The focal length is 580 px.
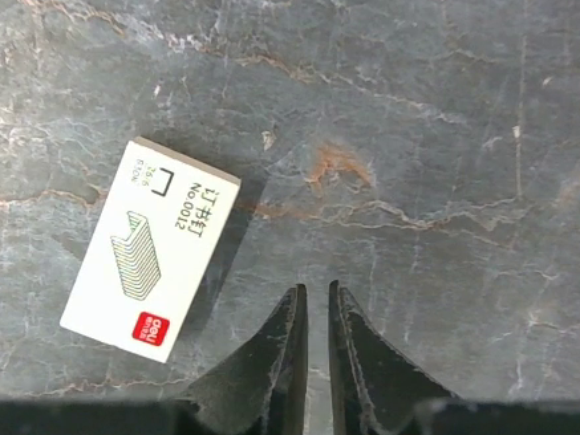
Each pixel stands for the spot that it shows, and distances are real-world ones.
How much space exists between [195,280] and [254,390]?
0.254 ft

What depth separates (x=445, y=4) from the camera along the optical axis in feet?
0.519

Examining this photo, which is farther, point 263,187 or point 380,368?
point 263,187

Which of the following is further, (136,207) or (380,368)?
(136,207)

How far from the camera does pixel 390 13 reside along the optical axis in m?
0.158

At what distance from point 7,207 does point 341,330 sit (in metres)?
0.108

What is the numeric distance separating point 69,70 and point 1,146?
0.093 ft

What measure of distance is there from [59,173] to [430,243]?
10.9 centimetres

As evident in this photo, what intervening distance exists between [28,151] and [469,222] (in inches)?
5.05

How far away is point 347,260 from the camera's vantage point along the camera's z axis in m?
0.172

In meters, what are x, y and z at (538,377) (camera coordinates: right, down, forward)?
(0.082, 0.052, 0.182)

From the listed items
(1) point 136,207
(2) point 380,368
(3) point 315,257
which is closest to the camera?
(2) point 380,368

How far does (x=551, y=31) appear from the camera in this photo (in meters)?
0.160

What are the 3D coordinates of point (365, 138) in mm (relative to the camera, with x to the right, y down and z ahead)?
(22, -23, 165)

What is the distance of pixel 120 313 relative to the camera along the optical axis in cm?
15.6

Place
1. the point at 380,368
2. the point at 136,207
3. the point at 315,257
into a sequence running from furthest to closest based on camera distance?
1. the point at 315,257
2. the point at 136,207
3. the point at 380,368

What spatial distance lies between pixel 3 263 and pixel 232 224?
2.63 inches

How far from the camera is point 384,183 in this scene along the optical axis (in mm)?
168

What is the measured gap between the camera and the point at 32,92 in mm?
160

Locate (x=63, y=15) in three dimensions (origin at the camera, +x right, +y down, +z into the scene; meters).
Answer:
(-0.060, -0.054, 0.157)

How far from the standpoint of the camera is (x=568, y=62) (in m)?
0.162

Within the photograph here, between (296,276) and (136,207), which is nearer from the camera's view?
(136,207)

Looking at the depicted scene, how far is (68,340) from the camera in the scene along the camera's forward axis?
0.573 feet
